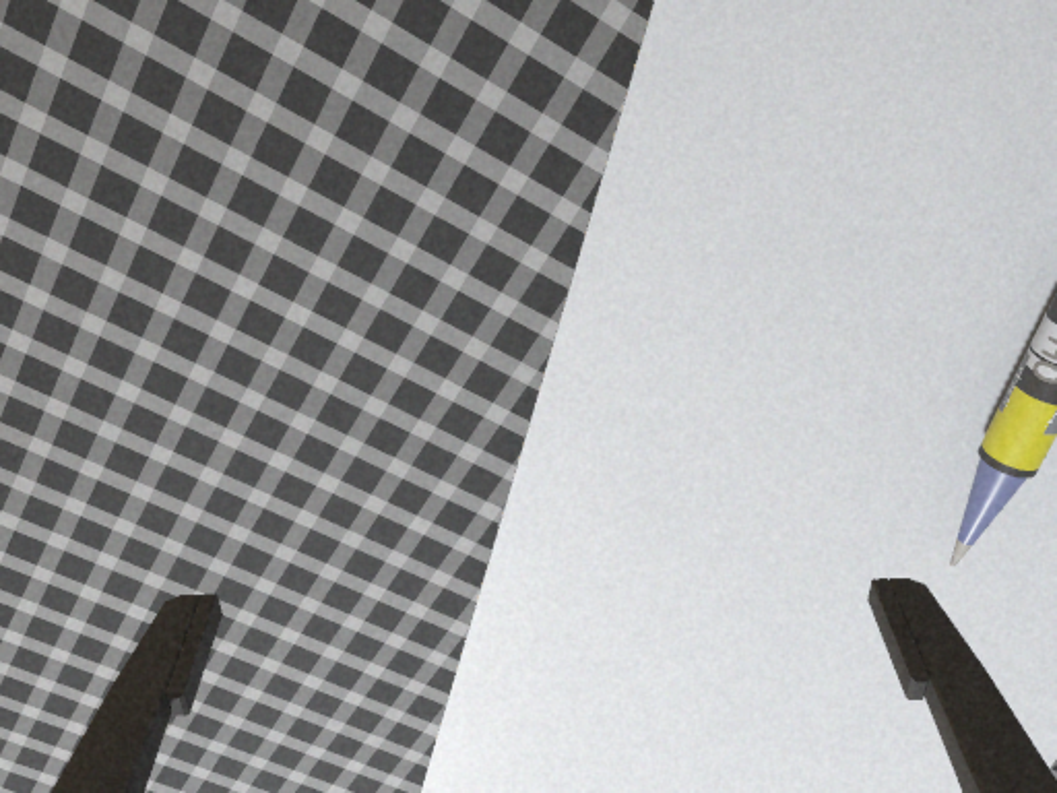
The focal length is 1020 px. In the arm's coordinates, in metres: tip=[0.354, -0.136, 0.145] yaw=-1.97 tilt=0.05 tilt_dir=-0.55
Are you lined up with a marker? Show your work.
Marker: pixel (1014, 436)
Going straight down, the gripper lands at: (529, 196)
Offset right in the picture: about 0.144 m
Offset up in the picture: about -0.073 m
Picture right, in the arm's axes = (cos(yaw), sin(yaw)) = (cos(-1.97), sin(-1.97)) = (-0.389, -0.921)
Picture up, in the arm's axes = (-sin(yaw), cos(yaw)) = (0.921, -0.389)
Move = offset right * picture right + offset up * picture up = 0.144 * (-0.389, -0.921) + (-0.073) * (0.921, -0.389) = (-0.123, -0.104) m
New position = tip + move = (0.354, -0.136) + (-0.123, -0.104) = (0.231, -0.240) m
Distance to move = sqrt((-0.123)^2 + (-0.104)^2) = 0.161 m
Lined up (within 0.02 m)? 0.161 >= 0.02, so no
